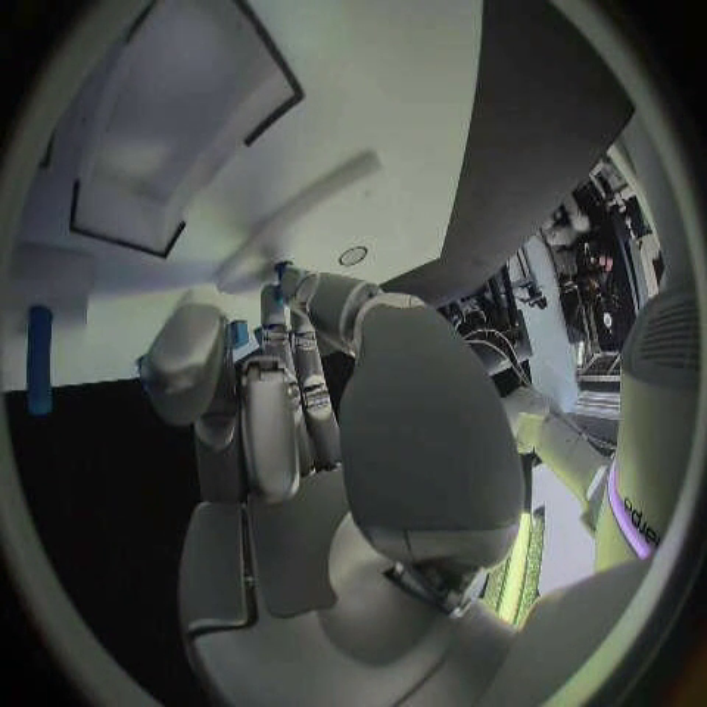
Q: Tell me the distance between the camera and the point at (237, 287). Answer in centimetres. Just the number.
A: 12.2
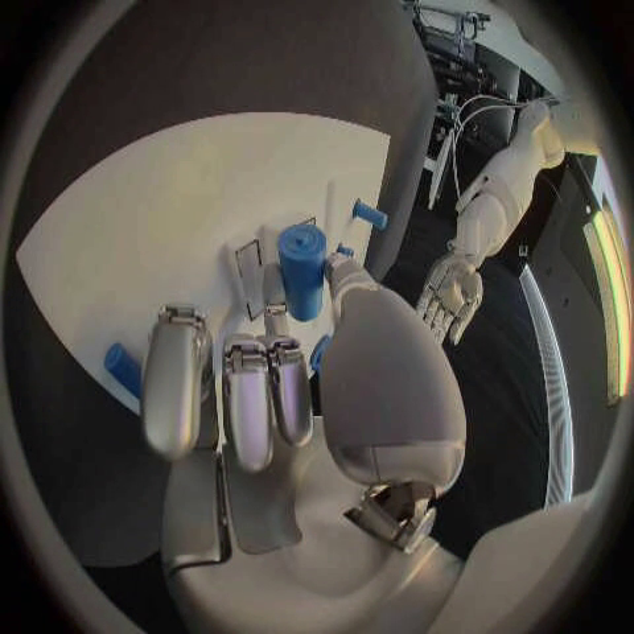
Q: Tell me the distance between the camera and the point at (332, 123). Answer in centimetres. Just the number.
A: 12.6
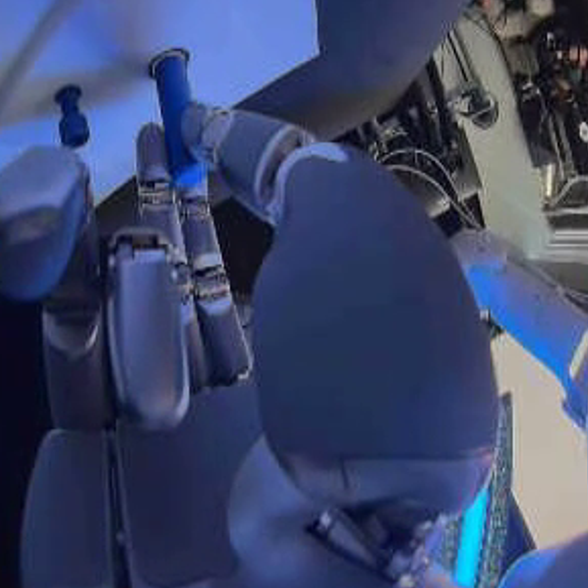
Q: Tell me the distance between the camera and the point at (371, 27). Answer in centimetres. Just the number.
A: 17.9
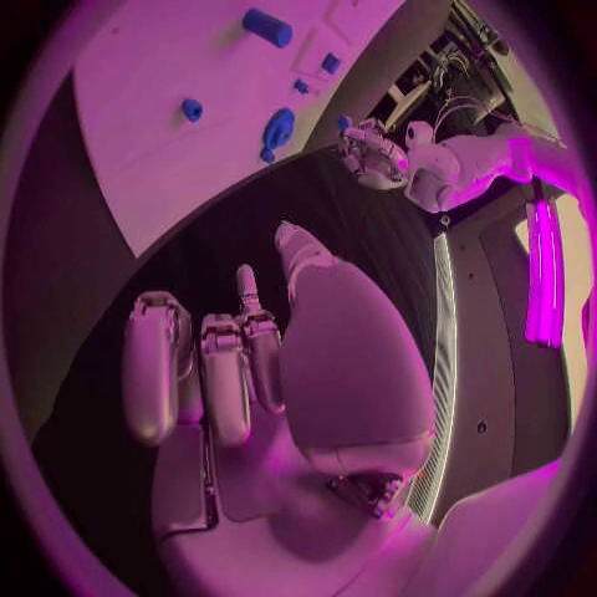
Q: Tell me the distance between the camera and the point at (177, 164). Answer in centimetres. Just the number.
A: 12.2
